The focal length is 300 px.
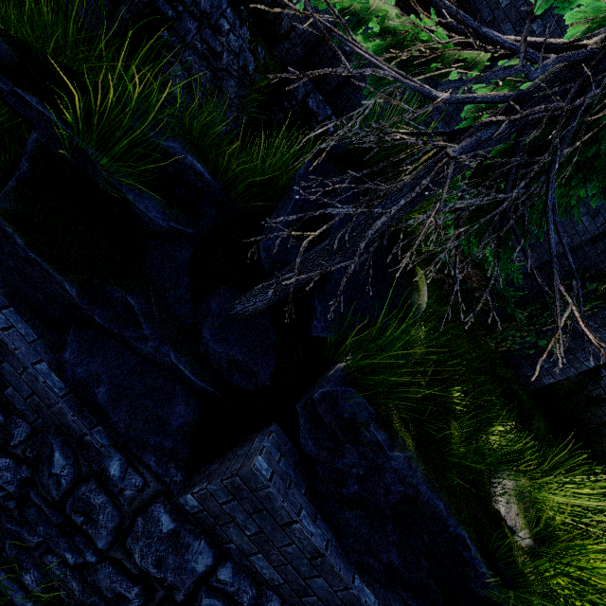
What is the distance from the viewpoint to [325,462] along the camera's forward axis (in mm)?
2475

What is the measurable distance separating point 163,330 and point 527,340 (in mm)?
7278

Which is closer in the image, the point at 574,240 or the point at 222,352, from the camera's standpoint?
the point at 222,352

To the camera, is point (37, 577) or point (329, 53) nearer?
point (37, 577)

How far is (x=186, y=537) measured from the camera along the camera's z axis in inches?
103

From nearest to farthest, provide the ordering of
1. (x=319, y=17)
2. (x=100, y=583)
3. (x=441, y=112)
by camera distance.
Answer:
(x=319, y=17)
(x=100, y=583)
(x=441, y=112)

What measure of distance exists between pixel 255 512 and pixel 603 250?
32.4ft

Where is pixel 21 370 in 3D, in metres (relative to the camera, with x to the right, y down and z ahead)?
(-2.45, 0.59, 2.64)

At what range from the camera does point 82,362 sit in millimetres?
2746

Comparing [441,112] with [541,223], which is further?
[441,112]

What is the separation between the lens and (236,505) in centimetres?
248

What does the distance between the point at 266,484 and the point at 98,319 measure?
2.00 meters

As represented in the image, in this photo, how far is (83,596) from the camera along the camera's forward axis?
2746 mm

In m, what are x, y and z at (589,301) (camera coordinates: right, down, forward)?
(6.14, -0.03, 6.49)

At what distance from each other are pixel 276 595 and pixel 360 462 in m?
1.53

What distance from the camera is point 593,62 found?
1.86 m

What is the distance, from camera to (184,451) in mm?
2930

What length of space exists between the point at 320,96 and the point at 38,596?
9.91 m

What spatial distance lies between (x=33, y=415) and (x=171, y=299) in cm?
160

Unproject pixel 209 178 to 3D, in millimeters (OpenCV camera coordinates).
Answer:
(-1033, -1379, 3355)

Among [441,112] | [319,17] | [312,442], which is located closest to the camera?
[319,17]

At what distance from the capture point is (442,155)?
2.21 metres

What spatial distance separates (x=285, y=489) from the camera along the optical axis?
7.96ft
